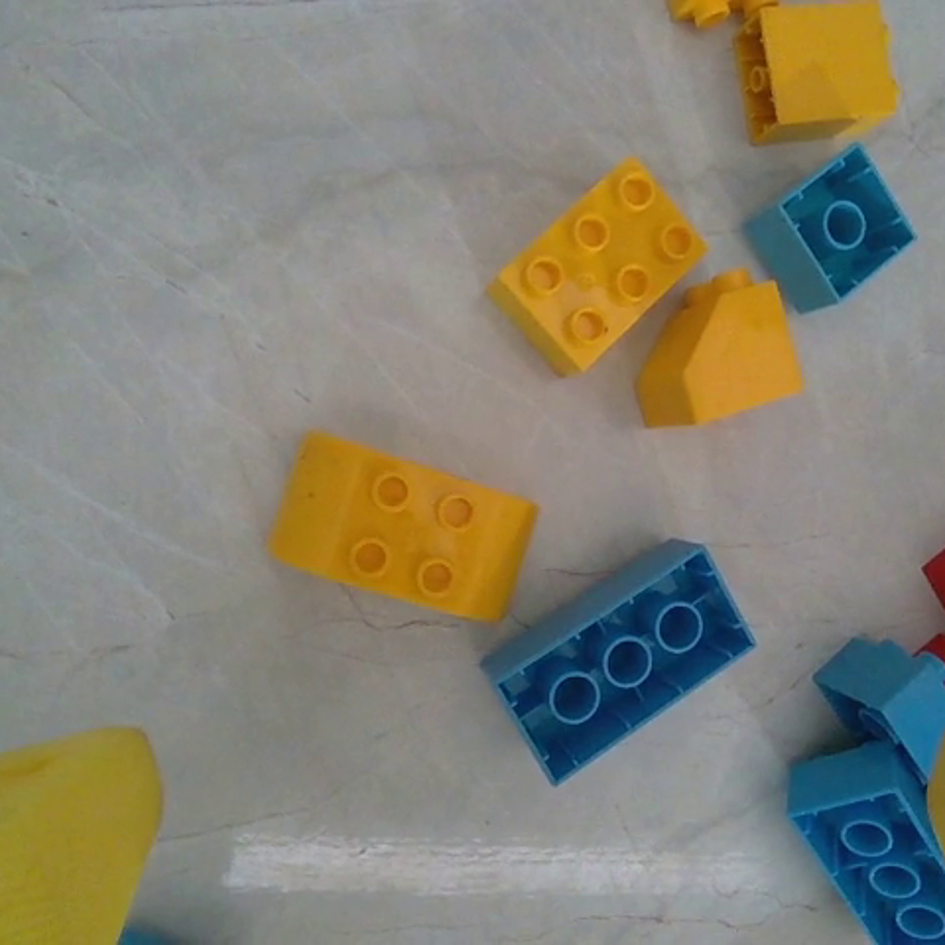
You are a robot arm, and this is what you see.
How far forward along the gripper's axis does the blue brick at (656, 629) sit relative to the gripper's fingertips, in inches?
3.6 in.
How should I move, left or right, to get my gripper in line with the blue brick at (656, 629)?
Right.
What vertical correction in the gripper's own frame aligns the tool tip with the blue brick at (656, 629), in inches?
Down by 1.9 in.
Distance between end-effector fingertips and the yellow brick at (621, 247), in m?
0.138 m.
